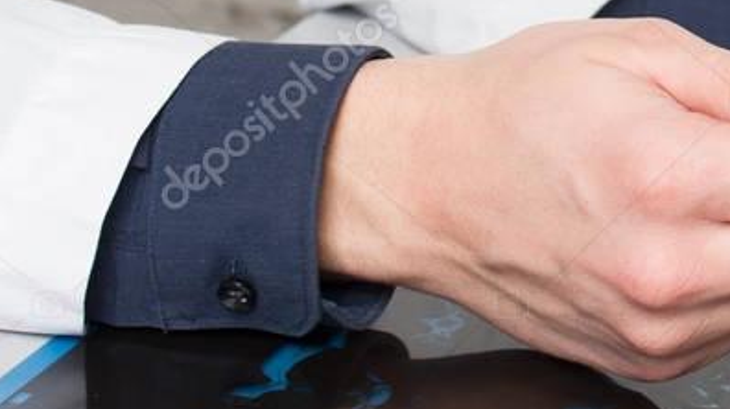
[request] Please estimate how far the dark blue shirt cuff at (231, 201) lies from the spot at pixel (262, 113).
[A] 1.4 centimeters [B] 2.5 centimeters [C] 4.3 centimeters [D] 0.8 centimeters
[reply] [B]
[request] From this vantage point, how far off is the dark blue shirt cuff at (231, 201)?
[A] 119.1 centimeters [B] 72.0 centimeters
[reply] [B]
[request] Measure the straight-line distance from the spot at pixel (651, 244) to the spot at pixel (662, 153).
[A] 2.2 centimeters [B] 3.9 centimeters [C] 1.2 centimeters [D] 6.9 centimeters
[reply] [A]
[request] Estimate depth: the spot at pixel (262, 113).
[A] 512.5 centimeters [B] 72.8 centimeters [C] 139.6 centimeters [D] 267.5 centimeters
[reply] [B]
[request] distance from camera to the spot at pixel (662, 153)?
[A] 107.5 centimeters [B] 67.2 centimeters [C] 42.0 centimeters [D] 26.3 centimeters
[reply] [B]
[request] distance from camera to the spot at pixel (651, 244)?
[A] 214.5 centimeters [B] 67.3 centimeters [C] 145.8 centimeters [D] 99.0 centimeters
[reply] [B]
